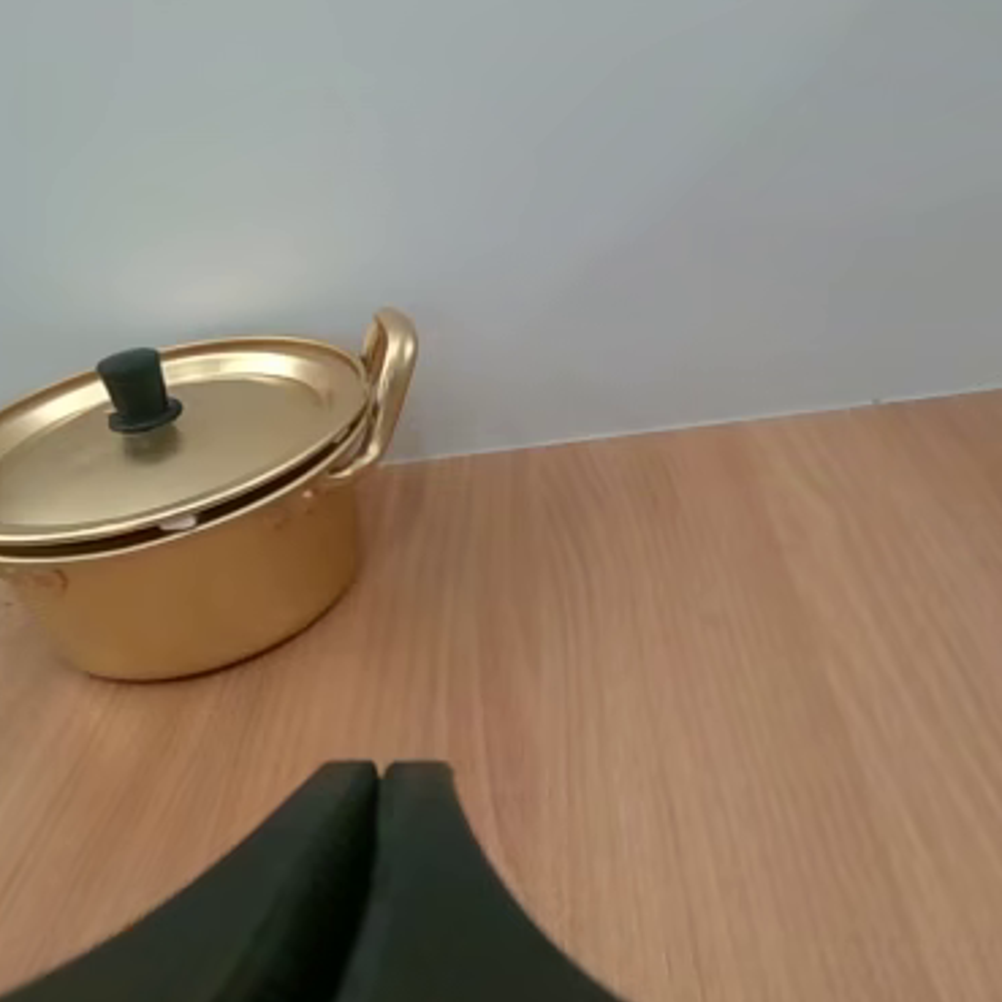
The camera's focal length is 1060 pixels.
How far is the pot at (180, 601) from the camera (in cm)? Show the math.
Actual size ~ 11.9 cm
Edge pixels: (120, 354), (170, 676)
Size in pixels = sqrt((170 - 120)**2 + (676 - 354)**2) = 326 px
Distance from the camera = focal length * actual size / size in pixels = 1060 * 11.9 / 326 = 38.7 cm
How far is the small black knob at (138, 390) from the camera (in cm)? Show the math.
Actual size ~ 2.9 cm
Edge pixels: (129, 352), (149, 431)
Size in pixels = sqrt((149 - 129)**2 + (431 - 352)**2) = 81 px
Distance from the camera = focal length * actual size / size in pixels = 1060 * 2.9 / 81 = 38.0 cm
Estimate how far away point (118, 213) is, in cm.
45.1
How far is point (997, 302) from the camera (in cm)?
45.5
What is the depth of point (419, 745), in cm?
33.6
